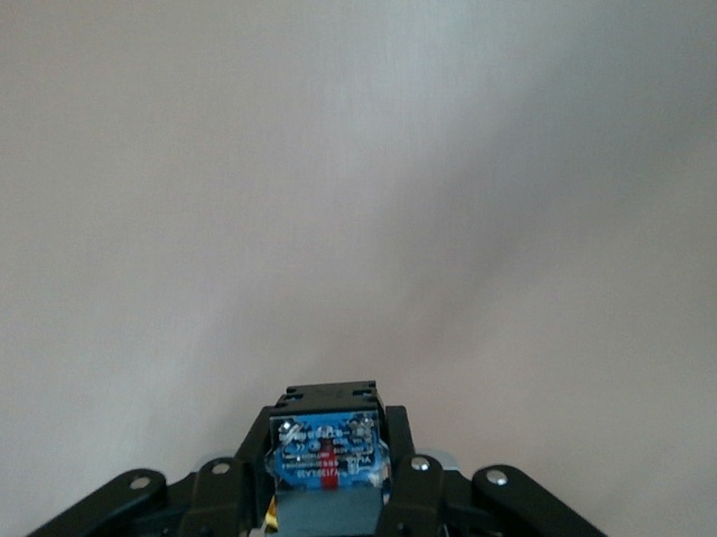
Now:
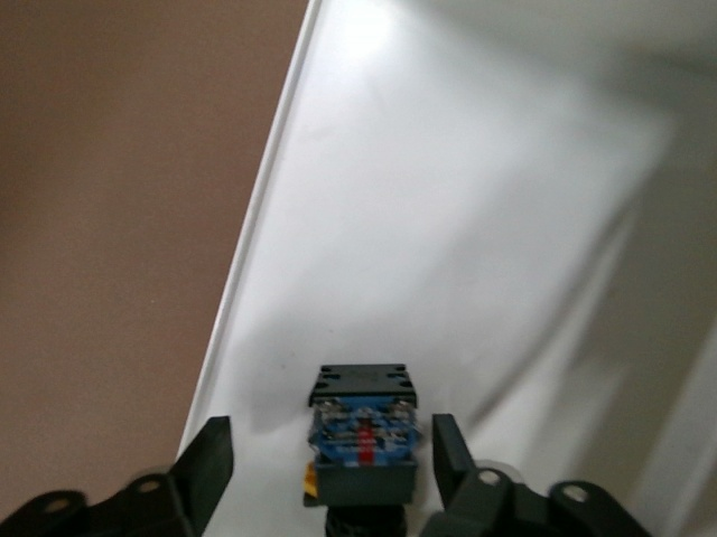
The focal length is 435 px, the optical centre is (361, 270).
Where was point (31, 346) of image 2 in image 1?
out of view
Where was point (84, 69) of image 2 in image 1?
out of view
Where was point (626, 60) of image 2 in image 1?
out of view
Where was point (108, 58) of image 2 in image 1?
out of view
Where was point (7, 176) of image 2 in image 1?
out of view
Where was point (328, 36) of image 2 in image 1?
out of view
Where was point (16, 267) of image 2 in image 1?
out of view
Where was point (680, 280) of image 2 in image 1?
out of view
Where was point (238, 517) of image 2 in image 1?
out of view
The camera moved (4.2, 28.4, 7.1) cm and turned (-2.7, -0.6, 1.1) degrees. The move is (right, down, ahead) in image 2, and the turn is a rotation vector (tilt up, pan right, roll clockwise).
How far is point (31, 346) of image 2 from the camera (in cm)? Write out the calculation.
In image 1: out of view, so can't triangulate
Depth ≈ 24.8 cm
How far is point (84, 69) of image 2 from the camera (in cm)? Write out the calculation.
In image 1: out of view, so can't triangulate
Depth ≈ 22.4 cm
